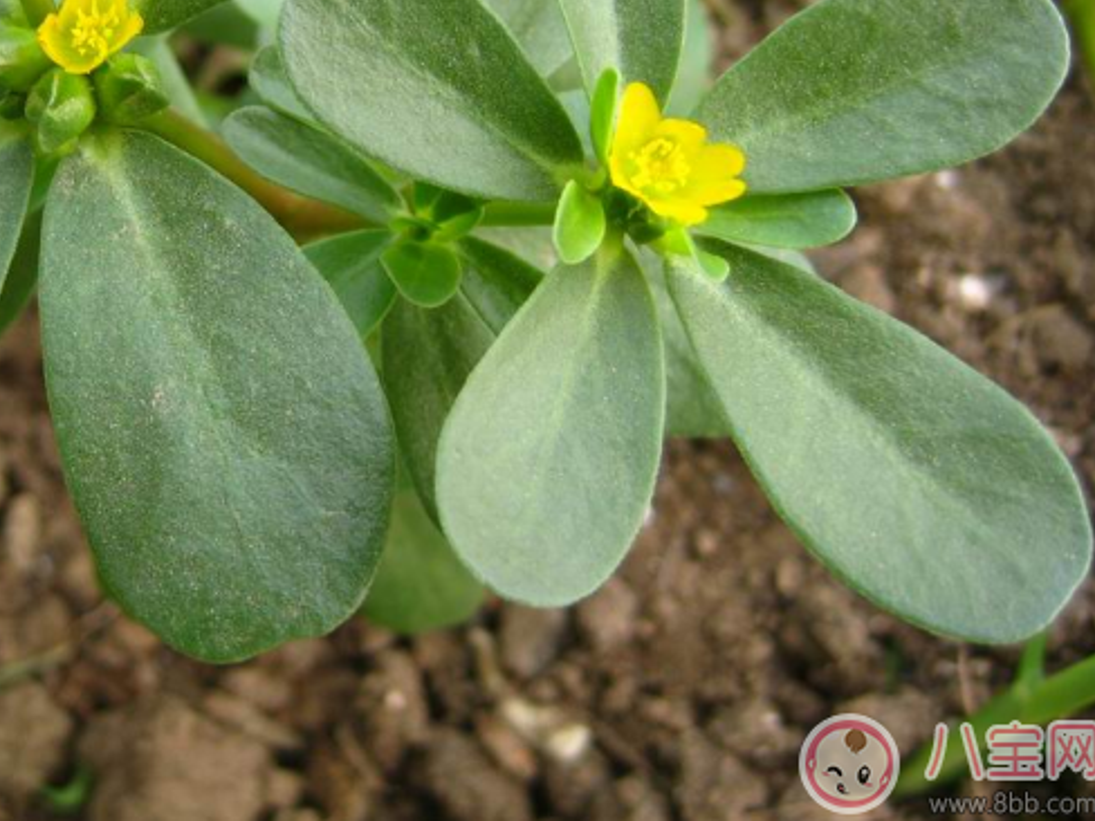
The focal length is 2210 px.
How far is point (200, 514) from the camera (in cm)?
10.6
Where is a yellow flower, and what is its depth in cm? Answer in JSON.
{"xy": [672, 160], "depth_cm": 10.8}
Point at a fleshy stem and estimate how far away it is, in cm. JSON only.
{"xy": [252, 182], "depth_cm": 12.3}
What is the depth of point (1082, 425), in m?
0.157
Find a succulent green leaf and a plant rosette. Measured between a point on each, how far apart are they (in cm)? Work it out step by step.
Succulent green leaf: at (207, 404), depth ≈ 10.7 cm
Plant rosette: at (698, 256), depth ≈ 10.9 cm
Gap across the image ≈ 2.5 cm
Depth gap = 10.9 - 10.7 = 0.2 cm
Distance = √(gap across the image² + depth gap²) = √(2.5² + 0.2²) = 2.5 cm
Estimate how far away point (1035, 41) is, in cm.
10.6
